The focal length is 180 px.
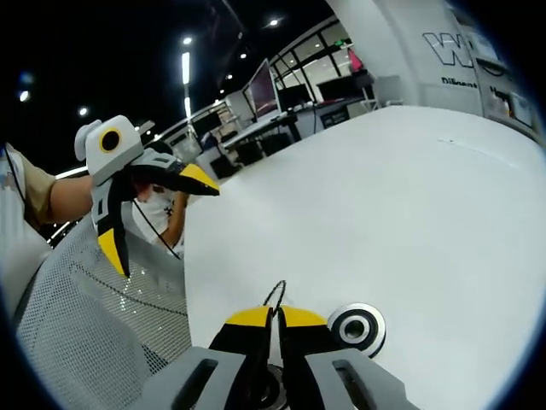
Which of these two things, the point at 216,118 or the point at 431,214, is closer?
the point at 431,214

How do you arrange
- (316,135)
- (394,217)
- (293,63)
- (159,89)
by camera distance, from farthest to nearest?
(293,63) > (159,89) > (316,135) > (394,217)

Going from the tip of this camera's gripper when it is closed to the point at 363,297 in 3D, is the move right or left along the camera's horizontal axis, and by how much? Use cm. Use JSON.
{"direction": "right", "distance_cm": 6.6}

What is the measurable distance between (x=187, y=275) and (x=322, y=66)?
362.8 centimetres

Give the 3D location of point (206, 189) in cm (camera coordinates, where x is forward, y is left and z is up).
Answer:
(16.3, 6.6, 2.5)

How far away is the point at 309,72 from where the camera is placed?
2.652 meters

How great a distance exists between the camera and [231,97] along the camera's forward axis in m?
3.739

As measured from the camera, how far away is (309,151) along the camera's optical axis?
0.462 metres

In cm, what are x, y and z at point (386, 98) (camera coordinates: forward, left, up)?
(142.5, -125.4, 131.6)

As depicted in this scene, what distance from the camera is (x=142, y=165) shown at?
16.1 cm

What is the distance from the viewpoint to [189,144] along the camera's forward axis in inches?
145.18

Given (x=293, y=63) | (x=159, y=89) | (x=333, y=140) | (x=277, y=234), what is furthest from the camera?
(x=293, y=63)

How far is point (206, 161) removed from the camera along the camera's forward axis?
298.1cm

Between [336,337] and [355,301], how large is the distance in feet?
0.135

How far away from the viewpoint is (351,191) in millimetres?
242

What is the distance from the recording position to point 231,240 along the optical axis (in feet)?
0.861

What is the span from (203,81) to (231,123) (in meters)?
1.170

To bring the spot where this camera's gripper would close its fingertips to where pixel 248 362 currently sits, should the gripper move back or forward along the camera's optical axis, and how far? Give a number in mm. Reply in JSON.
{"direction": "back", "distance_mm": 77}

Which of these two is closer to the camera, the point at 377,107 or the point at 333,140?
the point at 333,140

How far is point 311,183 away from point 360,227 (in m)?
0.146

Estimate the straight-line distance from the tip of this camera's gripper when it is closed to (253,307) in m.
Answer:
0.045

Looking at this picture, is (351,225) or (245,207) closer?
(351,225)

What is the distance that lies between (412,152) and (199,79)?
387.4 cm

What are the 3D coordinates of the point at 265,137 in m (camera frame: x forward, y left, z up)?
(2.494, 0.141, 1.161)

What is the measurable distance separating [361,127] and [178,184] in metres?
0.574

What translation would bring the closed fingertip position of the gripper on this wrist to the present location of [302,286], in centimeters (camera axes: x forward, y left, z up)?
(3.0, -2.1, -0.3)

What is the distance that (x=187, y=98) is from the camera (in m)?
3.003
